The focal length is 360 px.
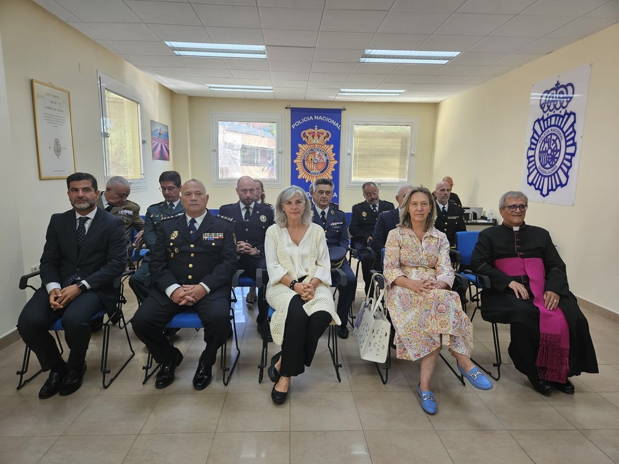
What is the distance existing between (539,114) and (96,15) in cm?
556

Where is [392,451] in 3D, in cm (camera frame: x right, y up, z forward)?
(46, -121, 197)

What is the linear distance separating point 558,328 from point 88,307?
3.23m

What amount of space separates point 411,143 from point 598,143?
4.80 m

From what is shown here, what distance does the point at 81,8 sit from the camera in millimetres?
3598

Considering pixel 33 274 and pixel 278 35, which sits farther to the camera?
pixel 278 35

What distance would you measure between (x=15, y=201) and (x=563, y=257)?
19.5 feet

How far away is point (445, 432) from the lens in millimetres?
2123

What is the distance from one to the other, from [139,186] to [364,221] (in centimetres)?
397

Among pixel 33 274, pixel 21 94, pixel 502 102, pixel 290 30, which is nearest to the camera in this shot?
pixel 33 274

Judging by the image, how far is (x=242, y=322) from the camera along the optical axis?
3.73m

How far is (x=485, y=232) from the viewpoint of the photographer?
9.58ft

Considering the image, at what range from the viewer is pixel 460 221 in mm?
4402

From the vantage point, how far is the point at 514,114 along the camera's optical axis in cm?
546

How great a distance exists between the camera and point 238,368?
280 cm

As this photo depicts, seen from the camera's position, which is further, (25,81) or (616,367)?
(25,81)

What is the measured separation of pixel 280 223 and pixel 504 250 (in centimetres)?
178

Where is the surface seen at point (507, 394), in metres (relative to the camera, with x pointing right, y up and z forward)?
(1.39, -1.14, 2.50)

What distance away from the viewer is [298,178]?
863 centimetres

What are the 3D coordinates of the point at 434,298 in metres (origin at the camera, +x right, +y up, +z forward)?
(0.87, -0.46, 2.48)

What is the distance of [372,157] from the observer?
8711mm

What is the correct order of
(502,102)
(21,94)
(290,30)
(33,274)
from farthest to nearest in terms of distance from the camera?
(502,102)
(290,30)
(21,94)
(33,274)

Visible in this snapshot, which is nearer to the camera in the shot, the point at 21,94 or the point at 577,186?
the point at 21,94
